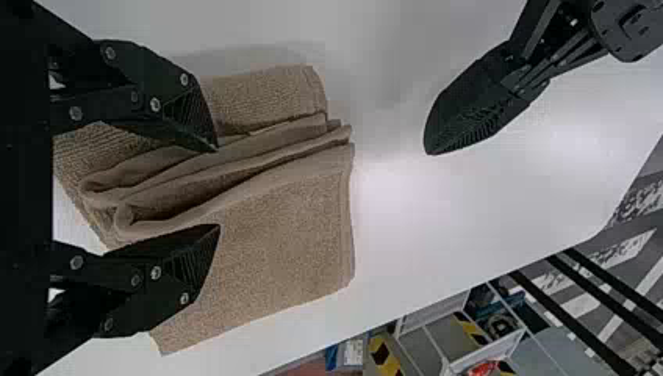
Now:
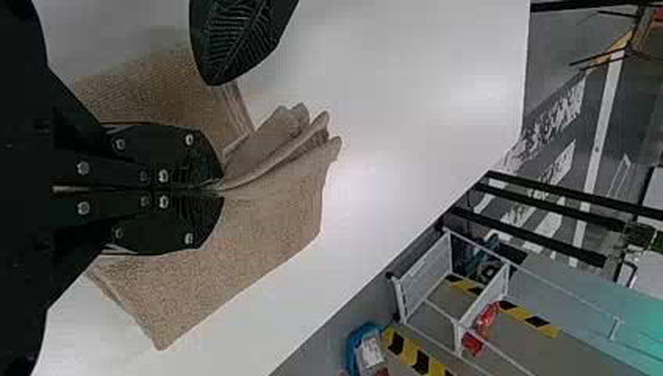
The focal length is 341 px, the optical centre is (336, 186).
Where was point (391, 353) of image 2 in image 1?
[372, 360]
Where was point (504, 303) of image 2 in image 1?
[503, 364]
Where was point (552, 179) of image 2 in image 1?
[609, 259]
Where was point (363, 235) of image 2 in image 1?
[388, 284]
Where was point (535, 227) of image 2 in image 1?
[565, 301]
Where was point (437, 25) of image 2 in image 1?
[564, 95]
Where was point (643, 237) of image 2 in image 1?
out of view
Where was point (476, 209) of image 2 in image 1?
hidden
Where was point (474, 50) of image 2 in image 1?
[594, 132]
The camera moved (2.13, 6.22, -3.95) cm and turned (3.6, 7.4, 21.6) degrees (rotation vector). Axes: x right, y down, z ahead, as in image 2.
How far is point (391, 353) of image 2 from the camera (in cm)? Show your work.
Match in image 1: (372, 360)
Lens distortion: small
Corrected for the turn = (372, 360) rotated by (-3.6, -7.4, -21.6) degrees = (396, 366)
Disparity in y = 366 - 353 = 13 px
Pixels from centre = 366 - 186 = 180 px
Depth = (focal length × move down - pixels from centre × move ahead) / disparity = (341 × 6.22 - 180 × (-3.95)) / 13 = (2121.02 - (-711)) / 13 = 2832.02 / 13 = 217.8 cm
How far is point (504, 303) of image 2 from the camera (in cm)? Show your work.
Match in image 1: (503, 364)
Lens distortion: small
Corrected for the turn = (503, 364) rotated by (-3.6, -7.4, -21.6) degrees = (510, 315)
Disparity in y = 315 - 303 = 12 px
Pixels from centre = 315 - 186 = 129 px
Depth = (focal length × move down - pixels from centre × move ahead) / disparity = (341 × 6.22 - 129 × (-3.95)) / 12 = (2121.02 - (-509.55)) / 12 = 2630.57 / 12 = 219.2 cm
